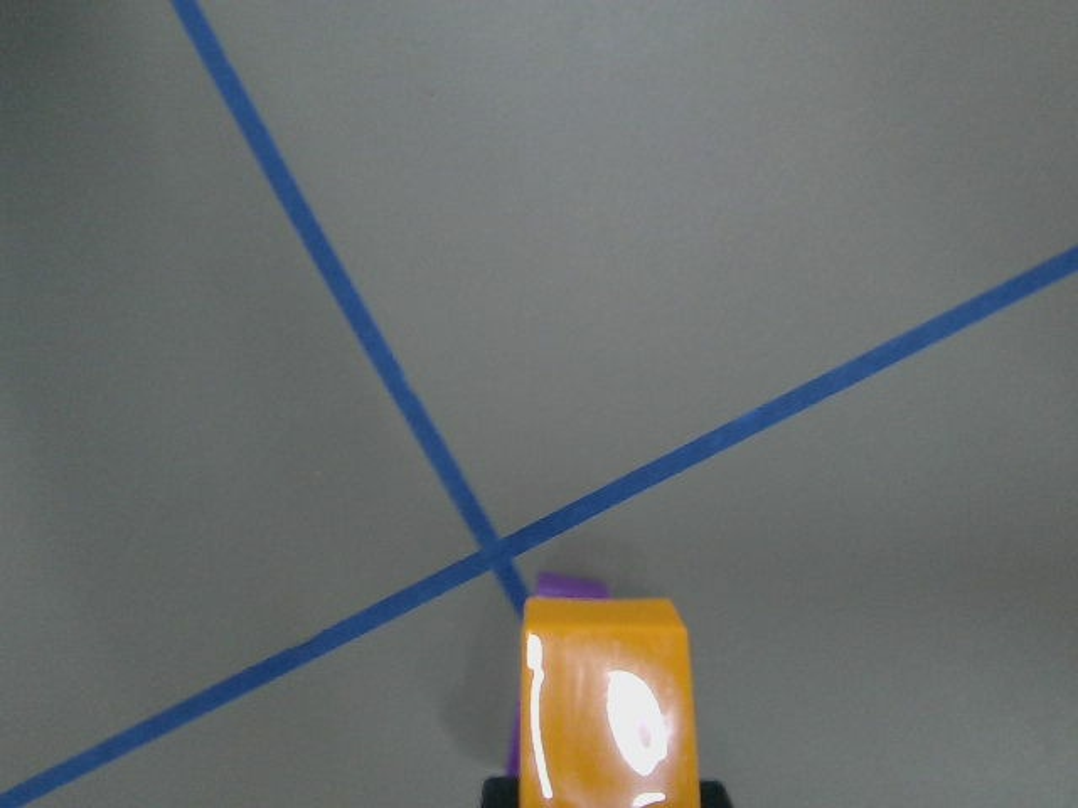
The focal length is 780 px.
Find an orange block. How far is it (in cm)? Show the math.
Pixel: (608, 719)
Edge pixels: (522, 702), (693, 702)
Size in the image = 693 - 522 = 171 px
Real size ≈ 3.1 cm
Depth = focal length * real size / size in the image = 780 * 3.1 / 171 = 14.1 cm
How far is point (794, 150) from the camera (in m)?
0.326
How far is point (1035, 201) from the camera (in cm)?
32.4
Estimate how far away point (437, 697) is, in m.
0.350
